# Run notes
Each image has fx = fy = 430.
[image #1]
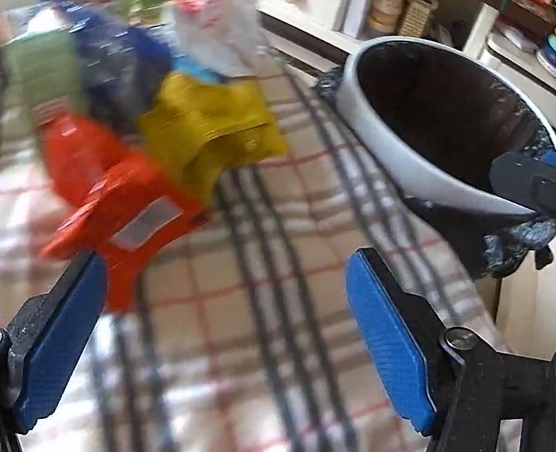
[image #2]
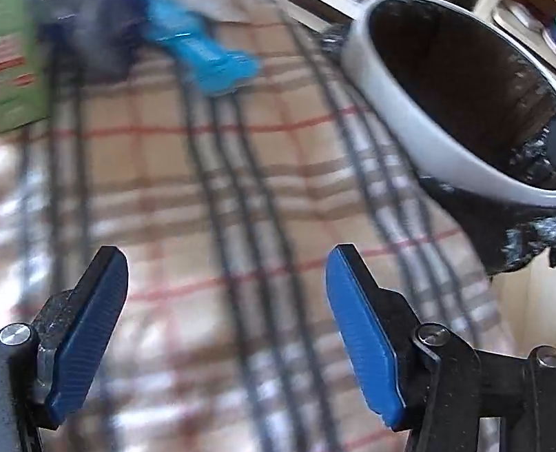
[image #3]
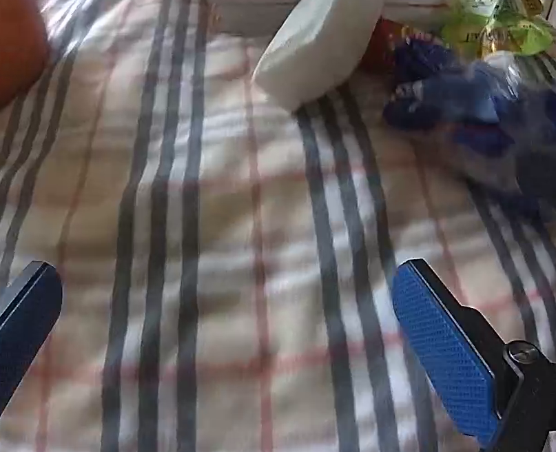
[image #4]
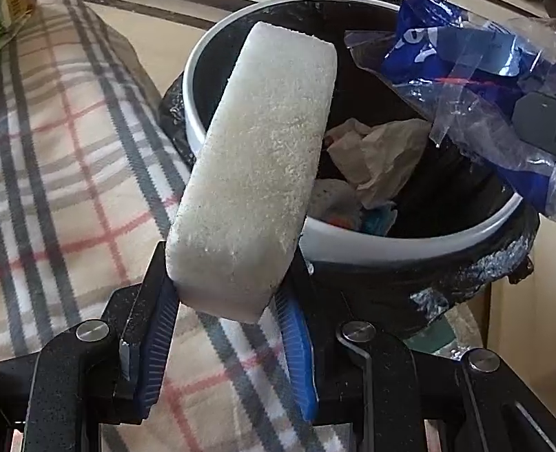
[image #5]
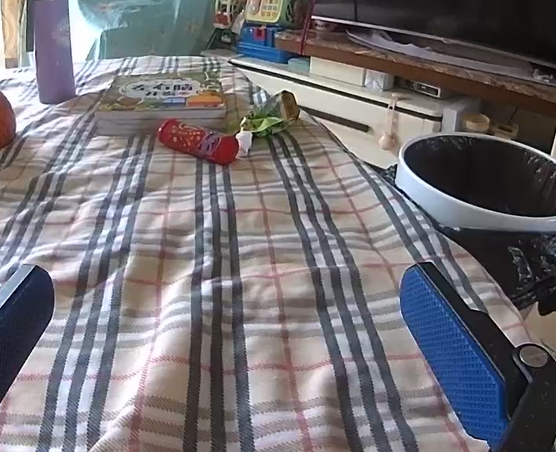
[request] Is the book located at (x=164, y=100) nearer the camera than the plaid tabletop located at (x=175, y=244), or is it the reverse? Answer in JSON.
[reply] {"estimate": "plaid tabletop"}
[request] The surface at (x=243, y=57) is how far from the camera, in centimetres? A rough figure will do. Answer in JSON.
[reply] {"estimate_cm": 173}
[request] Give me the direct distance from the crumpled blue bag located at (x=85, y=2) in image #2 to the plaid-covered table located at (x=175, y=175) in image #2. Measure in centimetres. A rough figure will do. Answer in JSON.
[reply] {"estimate_cm": 9}
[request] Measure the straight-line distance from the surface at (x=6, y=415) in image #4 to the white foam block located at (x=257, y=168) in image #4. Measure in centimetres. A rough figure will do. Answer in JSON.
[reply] {"estimate_cm": 8}
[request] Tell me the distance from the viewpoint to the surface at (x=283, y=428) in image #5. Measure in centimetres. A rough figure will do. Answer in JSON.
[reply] {"estimate_cm": 19}
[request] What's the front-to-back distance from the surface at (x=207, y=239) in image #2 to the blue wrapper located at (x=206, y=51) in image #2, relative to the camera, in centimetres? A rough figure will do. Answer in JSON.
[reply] {"estimate_cm": 3}
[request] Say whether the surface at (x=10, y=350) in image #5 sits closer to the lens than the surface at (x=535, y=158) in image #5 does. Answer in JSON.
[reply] {"estimate": true}
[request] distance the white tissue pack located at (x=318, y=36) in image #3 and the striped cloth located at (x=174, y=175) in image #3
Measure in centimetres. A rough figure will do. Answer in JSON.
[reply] {"estimate_cm": 9}
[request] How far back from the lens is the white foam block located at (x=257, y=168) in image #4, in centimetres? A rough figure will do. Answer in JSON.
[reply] {"estimate_cm": 9}
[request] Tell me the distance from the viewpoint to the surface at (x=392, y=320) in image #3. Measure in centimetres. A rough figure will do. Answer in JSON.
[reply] {"estimate_cm": 15}
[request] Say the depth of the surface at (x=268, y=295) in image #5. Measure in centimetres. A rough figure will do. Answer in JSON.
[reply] {"estimate_cm": 27}
